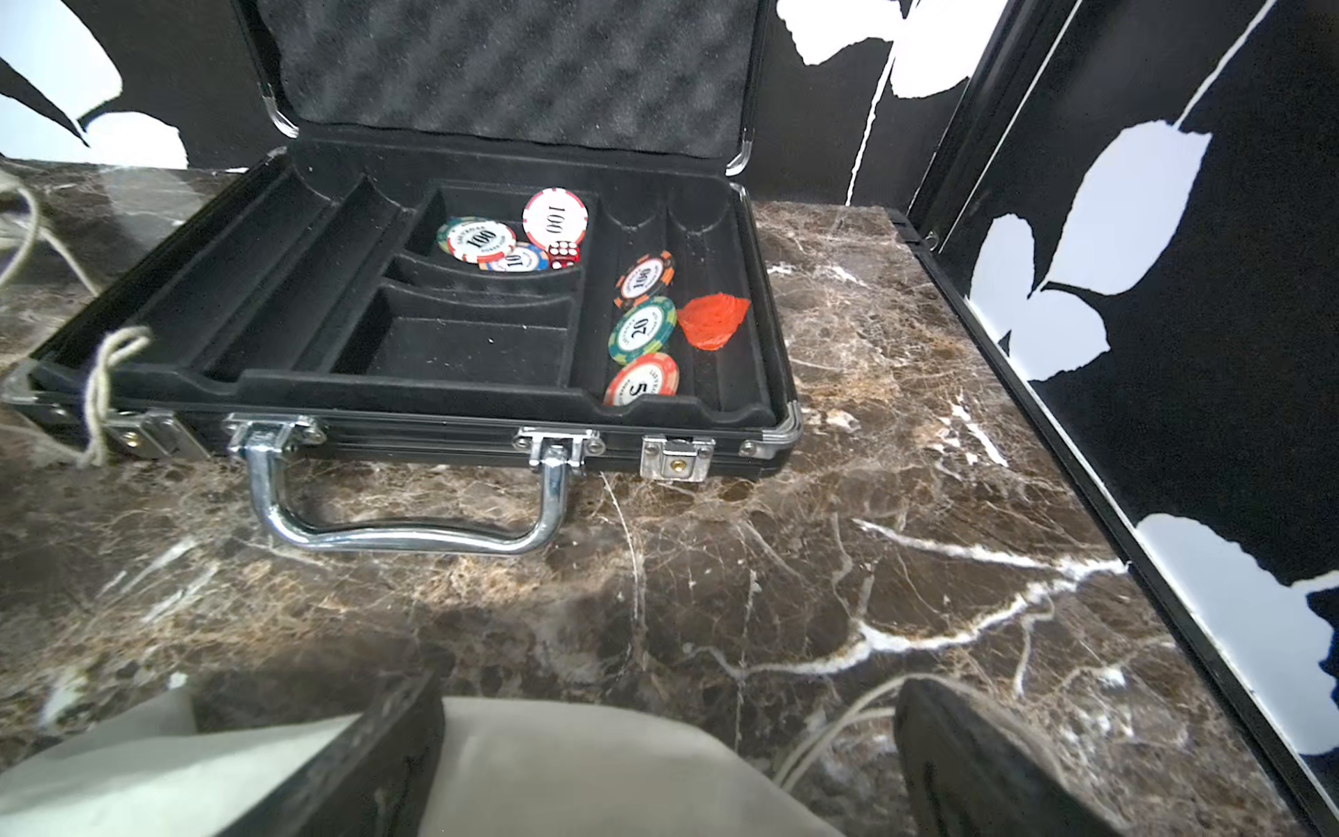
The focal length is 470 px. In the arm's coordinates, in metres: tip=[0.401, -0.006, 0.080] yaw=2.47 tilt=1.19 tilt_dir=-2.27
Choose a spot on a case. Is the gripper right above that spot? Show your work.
Case: pixel (435, 434)
Spot straight below the gripper: (649, 762)
Error right in the picture ≈ -0.087 m
Error up in the picture ≈ 0.093 m
Picture right, in the arm's axes = (cos(yaw), sin(yaw)) = (cos(2.47), sin(2.47)) = (-0.783, 0.622)
Picture up, in the arm's axes = (-sin(yaw), cos(yaw)) = (-0.622, -0.783)
Move = error right × picture right + error up × picture up = -0.087 × (-0.783, 0.622) + 0.093 × (-0.622, -0.783) = (0.010, -0.127) m
Target = tip + move = (0.401, -0.006) + (0.010, -0.127) = (0.411, -0.133) m
Distance to move = √(0.010² + (-0.127)²) = 0.127 m
Lined up (within 0.02 m)? 0.127 ≥ 0.02, so no
